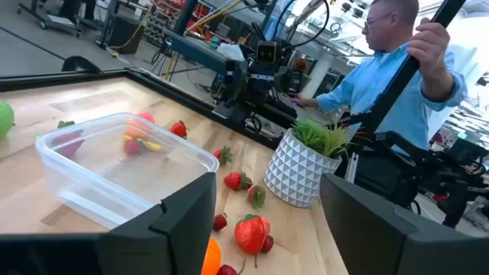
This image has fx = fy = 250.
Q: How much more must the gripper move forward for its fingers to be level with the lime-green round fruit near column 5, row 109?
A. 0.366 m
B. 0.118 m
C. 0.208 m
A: C
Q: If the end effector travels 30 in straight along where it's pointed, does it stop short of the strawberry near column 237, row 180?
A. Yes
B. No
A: B
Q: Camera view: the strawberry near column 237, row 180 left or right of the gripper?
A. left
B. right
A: A
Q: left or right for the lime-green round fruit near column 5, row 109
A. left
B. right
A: A
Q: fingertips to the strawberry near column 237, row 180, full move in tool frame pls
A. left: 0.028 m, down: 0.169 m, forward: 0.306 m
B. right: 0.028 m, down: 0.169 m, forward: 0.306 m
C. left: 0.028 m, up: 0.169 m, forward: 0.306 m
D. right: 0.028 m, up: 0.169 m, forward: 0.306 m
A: A
